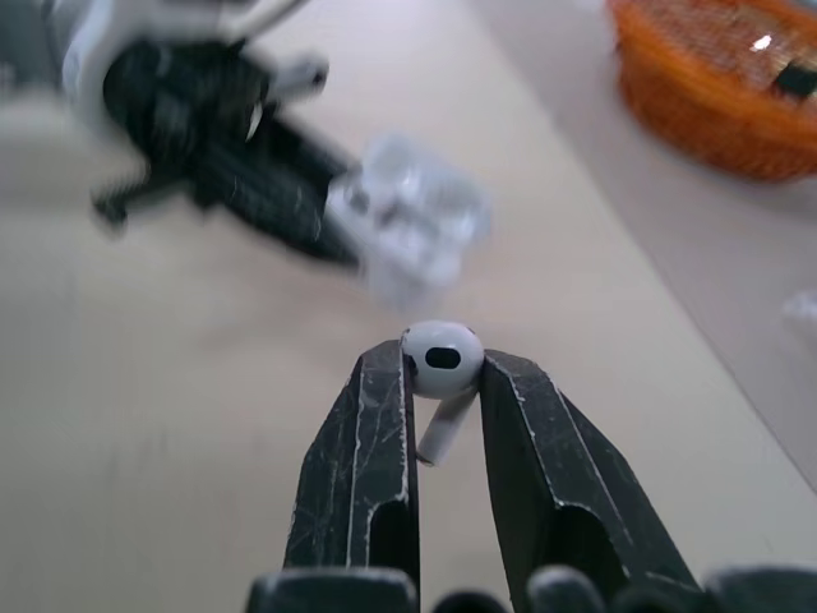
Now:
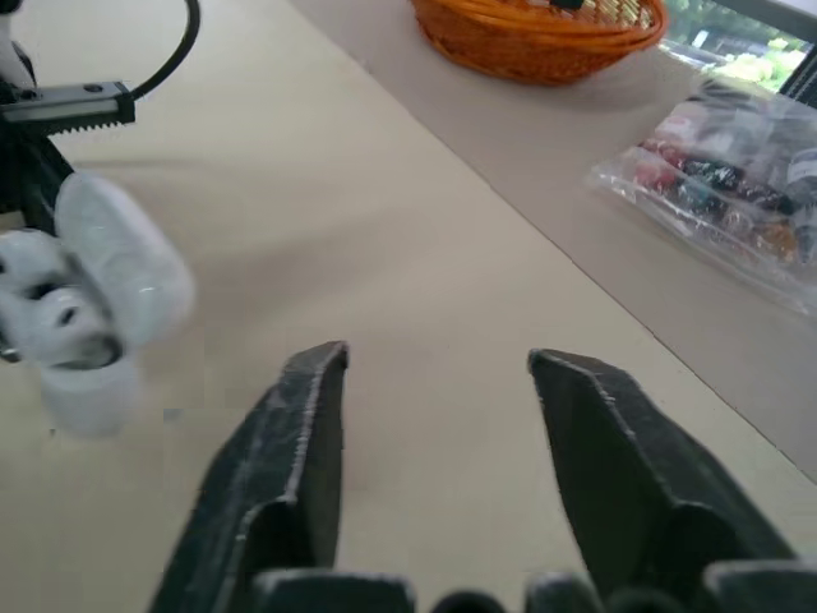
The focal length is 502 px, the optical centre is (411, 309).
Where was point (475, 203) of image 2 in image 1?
[648, 302]
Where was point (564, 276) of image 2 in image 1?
[742, 421]
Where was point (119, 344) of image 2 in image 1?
moved
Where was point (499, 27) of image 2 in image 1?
[721, 110]
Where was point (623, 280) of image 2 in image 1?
[816, 446]
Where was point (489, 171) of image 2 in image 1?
[670, 268]
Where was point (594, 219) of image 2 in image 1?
[787, 356]
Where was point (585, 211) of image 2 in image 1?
[777, 343]
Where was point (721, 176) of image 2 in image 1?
out of view
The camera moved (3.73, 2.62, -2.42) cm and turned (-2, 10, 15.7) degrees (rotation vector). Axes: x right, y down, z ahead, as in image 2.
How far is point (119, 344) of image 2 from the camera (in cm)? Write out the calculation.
Match in image 1: it moved, so can't triangulate
Depth by eye ≈ 10.5 cm
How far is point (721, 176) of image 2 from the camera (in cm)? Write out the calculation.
Match in image 1: out of view, so can't triangulate
Depth by eye ≈ 34.0 cm
